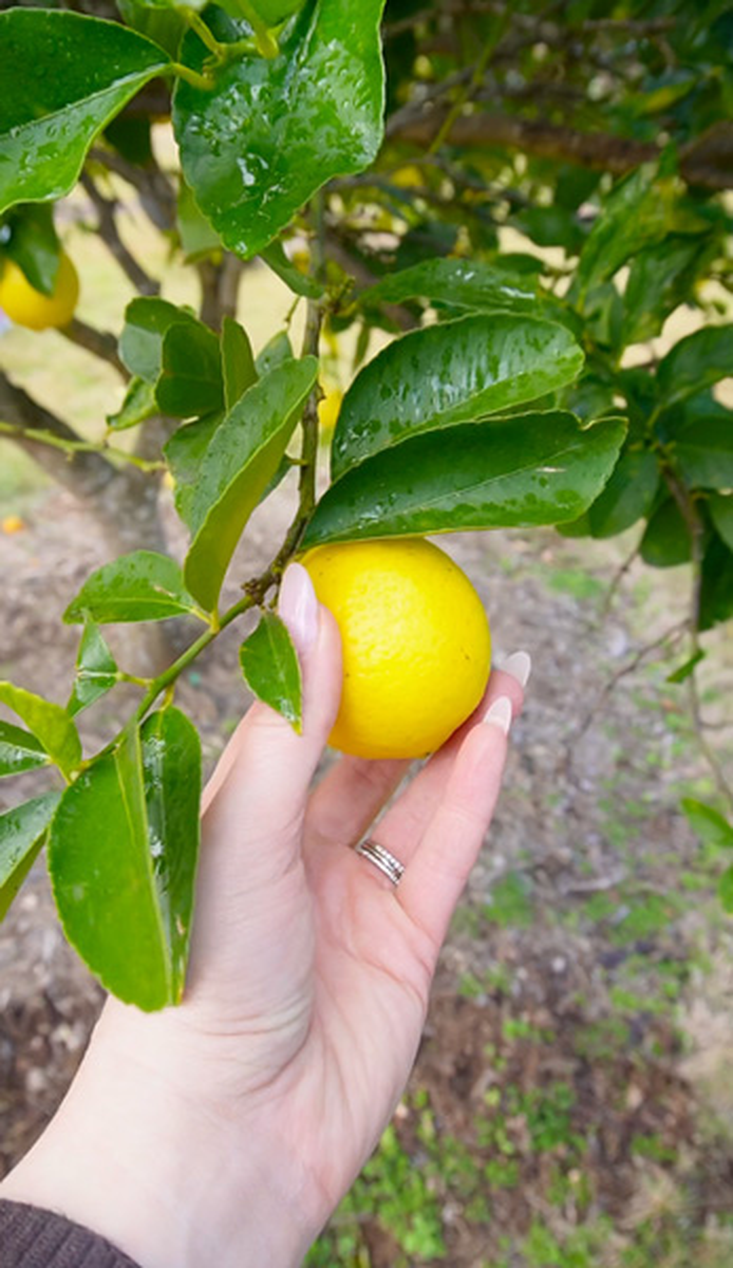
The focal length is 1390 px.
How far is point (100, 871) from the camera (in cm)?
34.0
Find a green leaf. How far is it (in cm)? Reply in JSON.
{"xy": [474, 480], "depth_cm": 38.6}
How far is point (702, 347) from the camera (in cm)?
52.5
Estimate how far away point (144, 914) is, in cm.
32.7
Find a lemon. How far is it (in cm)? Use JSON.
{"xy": [402, 643], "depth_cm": 40.5}
